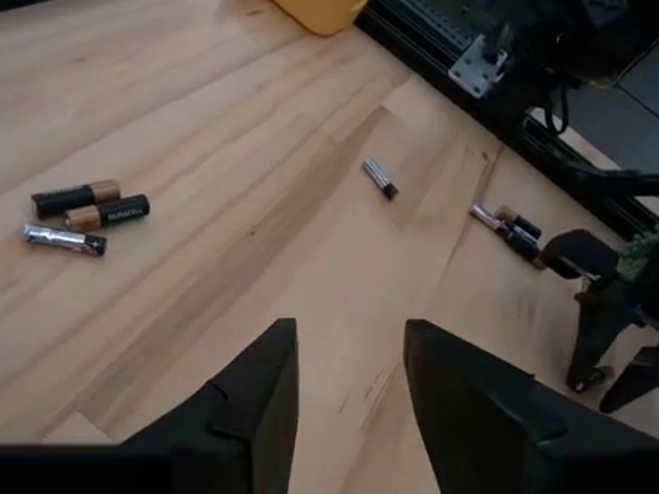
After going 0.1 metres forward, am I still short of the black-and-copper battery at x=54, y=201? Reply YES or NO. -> YES
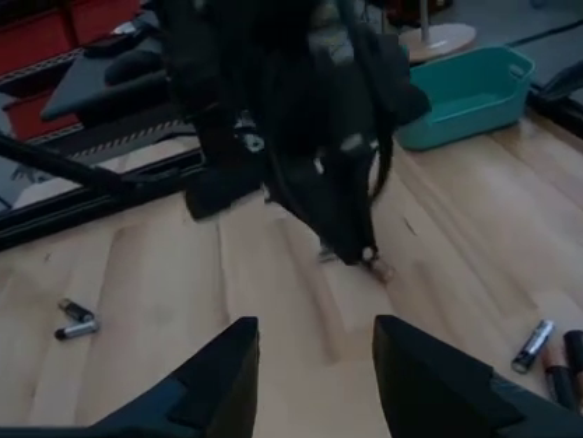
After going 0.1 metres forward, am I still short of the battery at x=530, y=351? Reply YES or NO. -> YES
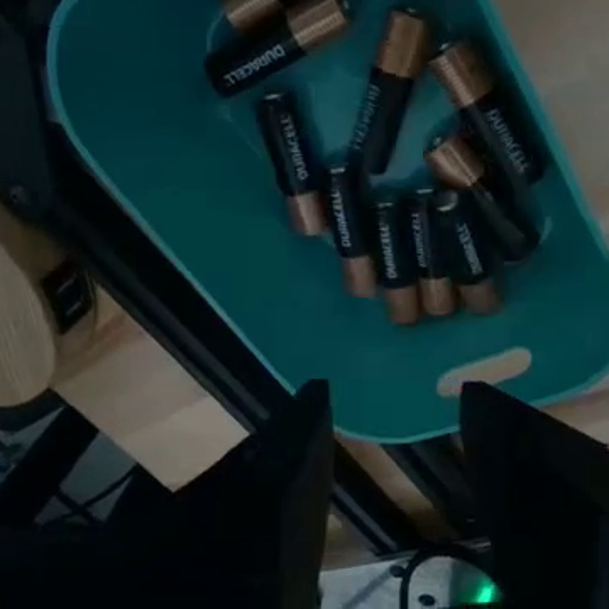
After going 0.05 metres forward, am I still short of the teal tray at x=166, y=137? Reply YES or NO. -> YES
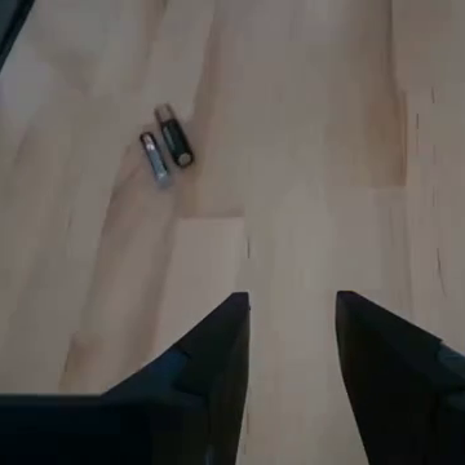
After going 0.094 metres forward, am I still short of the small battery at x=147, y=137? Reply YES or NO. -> YES
